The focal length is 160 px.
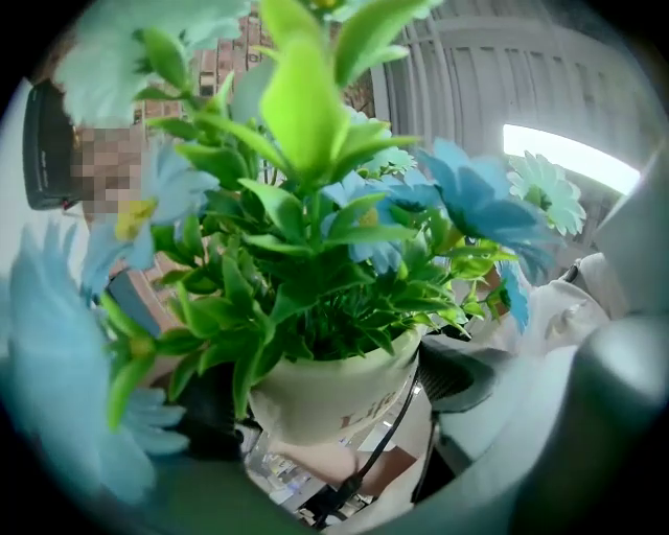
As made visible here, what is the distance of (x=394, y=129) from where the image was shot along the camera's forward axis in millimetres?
1360
